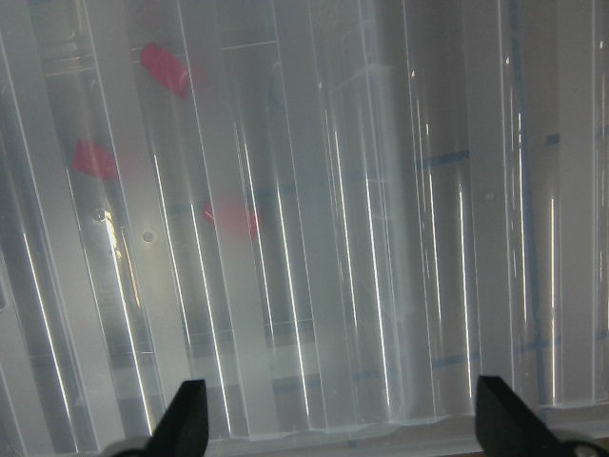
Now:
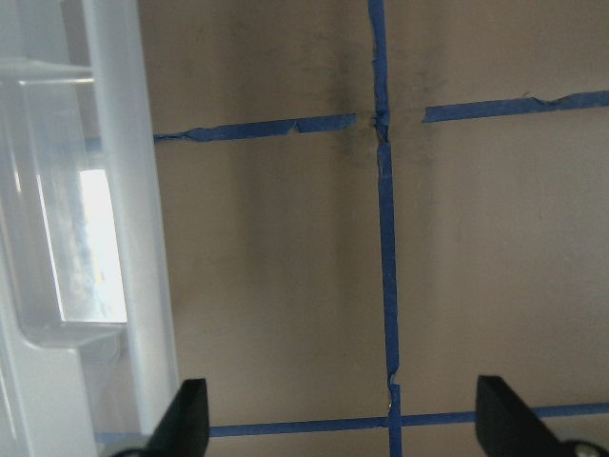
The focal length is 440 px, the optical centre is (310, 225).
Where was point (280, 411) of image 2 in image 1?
[460, 346]
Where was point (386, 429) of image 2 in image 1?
[532, 351]
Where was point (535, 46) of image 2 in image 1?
out of view
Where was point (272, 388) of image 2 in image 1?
[455, 330]
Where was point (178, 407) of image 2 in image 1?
on the gripper
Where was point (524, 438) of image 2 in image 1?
on the gripper
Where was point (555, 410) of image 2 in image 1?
out of view
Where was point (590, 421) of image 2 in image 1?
out of view
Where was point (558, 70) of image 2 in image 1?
out of view
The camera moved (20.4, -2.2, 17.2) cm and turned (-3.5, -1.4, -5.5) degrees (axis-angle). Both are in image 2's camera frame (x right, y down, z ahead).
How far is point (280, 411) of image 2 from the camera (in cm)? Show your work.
In image 1: (460, 346)
Lens distortion: small
Without the rotation = (460, 346) rotated by (3.5, 1.4, 5.5) degrees = (459, 333)
Disparity in x = 459 − 280 = 179 px
Pixels from centre = 459 − 310 = 149 px
Depth = (focal length × move right − pixels from centre × move ahead) / disparity = (440 × 20.4 − 149 × 17.2) / 179 = (8976 − 2562.8) / 179 = 6413.2 / 179 = 35.8 cm
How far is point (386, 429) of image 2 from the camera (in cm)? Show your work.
In image 1: (532, 351)
Lens distortion: small
Without the rotation = (532, 351) rotated by (3.5, 1.4, 5.5) degrees = (530, 345)
Disparity in x = 530 − 386 = 144 px
Pixels from centre = 530 − 310 = 220 px
Depth = (focal length × move right − pixels from centre × move ahead) / disparity = (440 × 20.4 − 220 × 17.2) / 144 = (8976 − 3784) / 144 = 5192 / 144 = 36.1 cm
